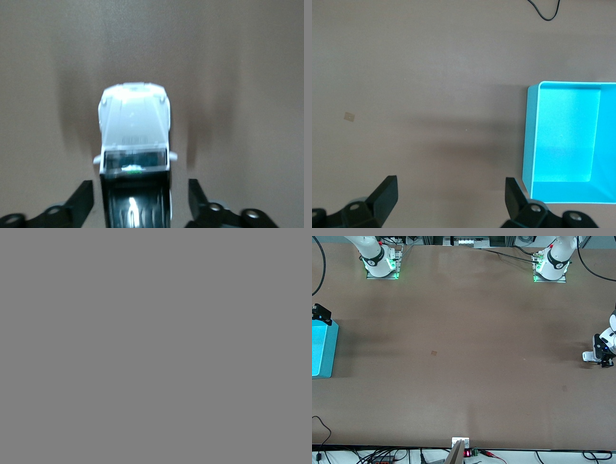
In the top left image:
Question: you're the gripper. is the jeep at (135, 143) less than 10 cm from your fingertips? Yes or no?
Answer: Yes

